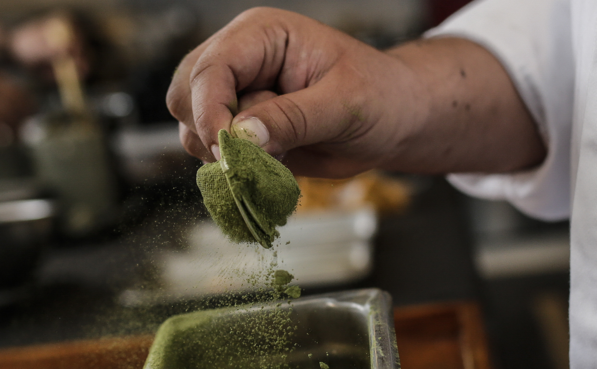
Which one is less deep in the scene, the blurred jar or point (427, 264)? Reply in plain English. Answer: Point (427, 264) is closer.
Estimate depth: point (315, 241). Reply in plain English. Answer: I'd estimate 21.6 in.
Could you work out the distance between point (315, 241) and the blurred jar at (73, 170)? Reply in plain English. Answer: I get 10.5 in.
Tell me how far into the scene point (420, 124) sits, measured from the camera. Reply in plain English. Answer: About 14.1 in from the camera.
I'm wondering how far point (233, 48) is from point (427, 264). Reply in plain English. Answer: They're about 11.4 in apart.
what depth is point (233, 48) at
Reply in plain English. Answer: 11.9 in from the camera.
